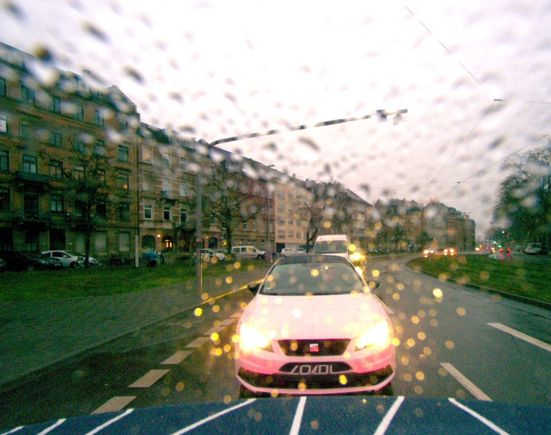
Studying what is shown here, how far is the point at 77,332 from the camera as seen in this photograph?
6207mm

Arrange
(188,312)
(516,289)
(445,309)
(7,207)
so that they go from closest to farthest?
(445,309) < (188,312) < (516,289) < (7,207)

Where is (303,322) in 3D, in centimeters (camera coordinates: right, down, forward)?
(32, 115, 304)

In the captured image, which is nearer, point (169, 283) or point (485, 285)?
point (485, 285)

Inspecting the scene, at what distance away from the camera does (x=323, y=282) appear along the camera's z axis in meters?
4.65

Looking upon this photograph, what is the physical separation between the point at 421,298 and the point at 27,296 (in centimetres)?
1323

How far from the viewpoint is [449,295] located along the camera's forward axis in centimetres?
866

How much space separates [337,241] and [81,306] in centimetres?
1145

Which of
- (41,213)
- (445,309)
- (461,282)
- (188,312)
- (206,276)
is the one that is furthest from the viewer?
(41,213)

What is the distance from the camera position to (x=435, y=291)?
9.70m

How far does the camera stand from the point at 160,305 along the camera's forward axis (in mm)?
8895

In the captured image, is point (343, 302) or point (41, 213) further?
point (41, 213)

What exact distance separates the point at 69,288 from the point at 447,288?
14932 mm

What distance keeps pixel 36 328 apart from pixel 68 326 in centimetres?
54

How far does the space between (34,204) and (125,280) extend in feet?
80.6

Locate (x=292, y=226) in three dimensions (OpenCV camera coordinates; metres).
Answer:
(4.09, 2.06, 63.29)

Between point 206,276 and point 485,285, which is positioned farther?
point 206,276

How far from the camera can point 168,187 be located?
4216 cm

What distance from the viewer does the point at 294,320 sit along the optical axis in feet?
10.1

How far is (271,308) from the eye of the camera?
138 inches

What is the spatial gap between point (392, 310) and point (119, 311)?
7339 millimetres

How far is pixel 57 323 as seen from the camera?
22.3 feet

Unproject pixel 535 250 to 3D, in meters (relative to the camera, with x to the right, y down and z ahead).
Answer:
(42.93, 5.21, 42.99)
